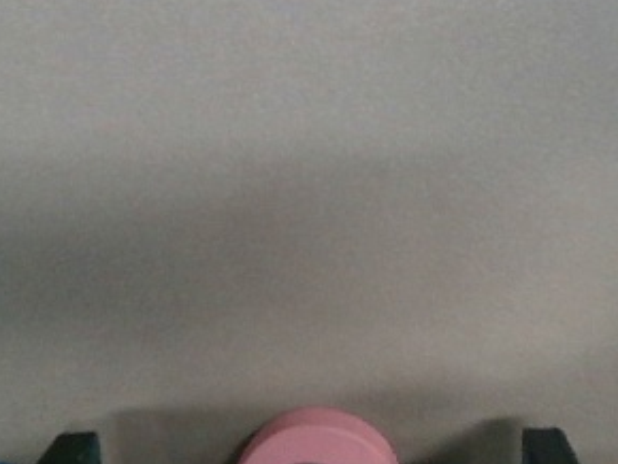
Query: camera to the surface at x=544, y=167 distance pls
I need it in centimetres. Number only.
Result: 14.7
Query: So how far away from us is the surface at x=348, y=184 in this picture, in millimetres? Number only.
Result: 149
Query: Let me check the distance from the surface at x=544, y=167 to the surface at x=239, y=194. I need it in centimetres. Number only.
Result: 5.5
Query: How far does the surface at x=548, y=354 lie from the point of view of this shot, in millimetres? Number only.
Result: 156
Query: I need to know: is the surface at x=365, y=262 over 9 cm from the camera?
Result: yes
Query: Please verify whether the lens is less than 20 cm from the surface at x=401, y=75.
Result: yes
